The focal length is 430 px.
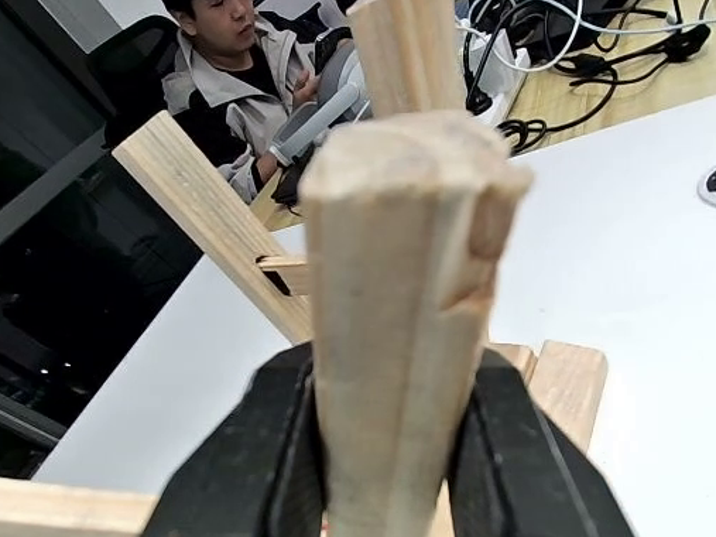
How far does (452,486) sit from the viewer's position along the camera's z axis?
0.070 m

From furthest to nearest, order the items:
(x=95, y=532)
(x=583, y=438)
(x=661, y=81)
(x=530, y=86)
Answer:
1. (x=530, y=86)
2. (x=661, y=81)
3. (x=583, y=438)
4. (x=95, y=532)

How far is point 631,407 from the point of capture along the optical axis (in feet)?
0.718

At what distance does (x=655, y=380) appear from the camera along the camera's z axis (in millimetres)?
223

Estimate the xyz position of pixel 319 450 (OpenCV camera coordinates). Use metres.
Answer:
(-0.007, 0.031, 0.070)

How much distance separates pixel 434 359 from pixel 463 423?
1.5 cm

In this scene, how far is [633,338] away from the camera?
0.809ft

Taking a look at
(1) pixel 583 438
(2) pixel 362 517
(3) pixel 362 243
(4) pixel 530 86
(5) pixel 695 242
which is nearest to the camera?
(3) pixel 362 243

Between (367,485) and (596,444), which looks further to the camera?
(596,444)

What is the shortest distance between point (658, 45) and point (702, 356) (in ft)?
1.288

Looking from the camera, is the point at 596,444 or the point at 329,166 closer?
the point at 329,166

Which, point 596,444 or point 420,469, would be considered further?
point 596,444

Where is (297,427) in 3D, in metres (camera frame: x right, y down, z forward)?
(-0.009, 0.023, 0.061)

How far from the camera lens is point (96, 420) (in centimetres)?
52.1

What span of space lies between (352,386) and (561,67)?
0.599 metres

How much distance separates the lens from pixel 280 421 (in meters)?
0.061

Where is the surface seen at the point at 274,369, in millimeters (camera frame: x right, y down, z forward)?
(-14, 17, 71)

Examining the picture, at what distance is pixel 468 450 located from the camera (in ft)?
0.206

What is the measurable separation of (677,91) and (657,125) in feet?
0.205

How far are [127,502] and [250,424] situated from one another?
0.080 m

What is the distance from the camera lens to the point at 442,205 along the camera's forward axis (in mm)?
54

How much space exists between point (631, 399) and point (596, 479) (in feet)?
0.692

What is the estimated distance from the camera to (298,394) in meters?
0.066
